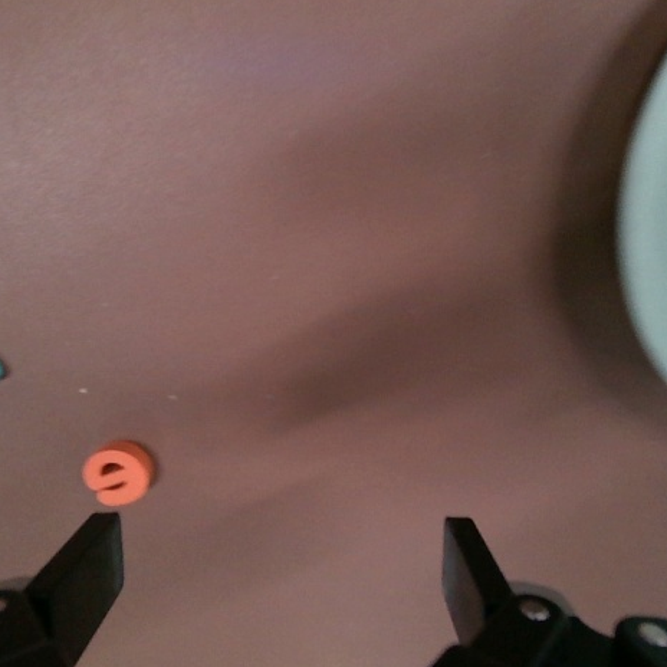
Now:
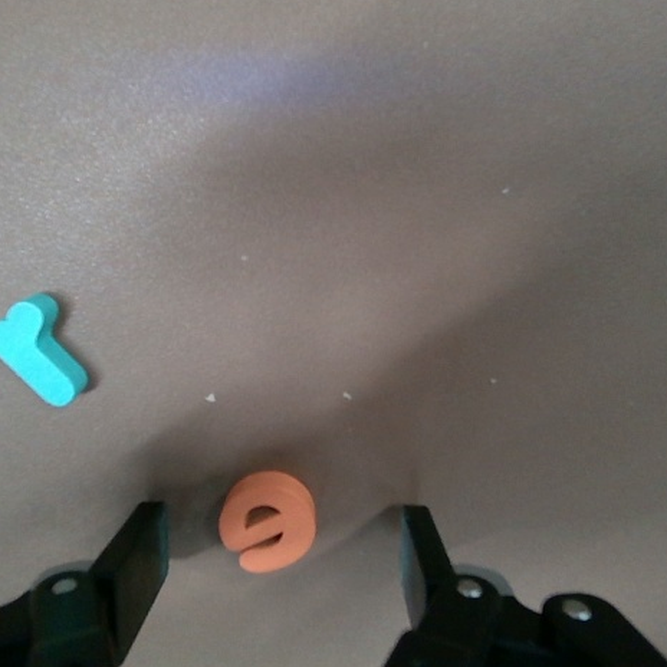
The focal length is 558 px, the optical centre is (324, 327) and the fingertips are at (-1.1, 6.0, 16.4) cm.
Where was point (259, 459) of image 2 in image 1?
[114, 432]
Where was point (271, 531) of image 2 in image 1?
[118, 479]
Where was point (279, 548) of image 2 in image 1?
[124, 491]
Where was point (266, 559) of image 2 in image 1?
[116, 497]
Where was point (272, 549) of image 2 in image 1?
[119, 491]
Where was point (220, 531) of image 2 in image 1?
[84, 476]
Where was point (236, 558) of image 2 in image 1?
[95, 495]
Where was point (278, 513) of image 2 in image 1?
[123, 469]
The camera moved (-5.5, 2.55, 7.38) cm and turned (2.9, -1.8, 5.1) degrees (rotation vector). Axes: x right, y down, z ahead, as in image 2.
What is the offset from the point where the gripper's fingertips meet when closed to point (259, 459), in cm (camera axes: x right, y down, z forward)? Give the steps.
Same point in image 1: (114, 432)
Lens distortion: small
Corrected for the turn = (114, 432) rotated by (-2.9, 1.8, -5.1) degrees = (143, 478)
Parallax in x = 143 - 259 = -116 px
Pixels from centre = 143 - 324 = -181 px
Depth = (focal length * move right - pixels from centre * move ahead) / parallax = (558 * (-5.5) - (-181) * 7.38) / (-116) = (-3069 - (-1335.78)) / (-116) = -1733.22 / (-116) = 14.9 cm
Right of the camera = (x - centre x) * depth / focal length = (259 - 324) * 14.9 / 558 = -1.7 cm
Down from the camera = (y - centre y) * depth / focal length = (459 - 327) * 14.9 / 558 = 3.5 cm
Offset = (right, down, depth) - fingertips = (-1.7, 3.5, 14.9) - (-1.1, 6.0, 16.4) = (-0.6, -2.5, -1.5) cm
Would closing now pinch that exact spot? no
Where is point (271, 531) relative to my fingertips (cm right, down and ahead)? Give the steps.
Same point in image 1: (118, 479)
Lens distortion: small
Corrected for the turn = (118, 479) rotated by (-2.9, 1.8, -5.1) degrees = (150, 525)
Parallax in x = 150 - 271 = -121 px
Pixels from centre = 150 - 324 = -174 px
Depth = (focal length * move right - pixels from centre * move ahead) / parallax = (558 * (-5.5) - (-174) * 7.38) / (-121) = (-3069 - (-1284.12)) / (-121) = -1784.88 / (-121) = 14.8 cm
Right of the camera = (x - centre x) * depth / focal length = (271 - 324) * 14.8 / 558 = -1.4 cm
Down from the camera = (y - centre y) * depth / focal length = (531 - 327) * 14.8 / 558 = 5.4 cm
Offset = (right, down, depth) - fingertips = (-1.4, 5.4, 14.8) - (-1.1, 6.0, 16.4) = (-0.3, -0.6, -1.6) cm
Would closing now pinch that exact spot? yes
